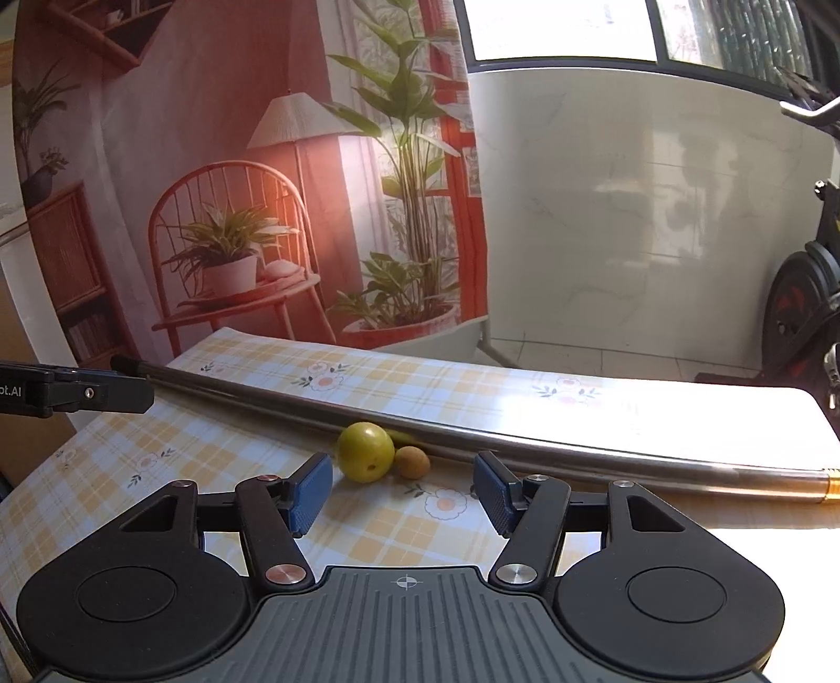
Question: If a vertical line swept across the image from right to left, which would it hit last: the big lemon located at [366, 446] or the metal rod located at [529, 456]?
Answer: the big lemon

Question: If a tool must reach the big lemon located at [366, 446] from the side not facing the metal rod located at [529, 456], is that left or right, from the camera's view?
Answer: left

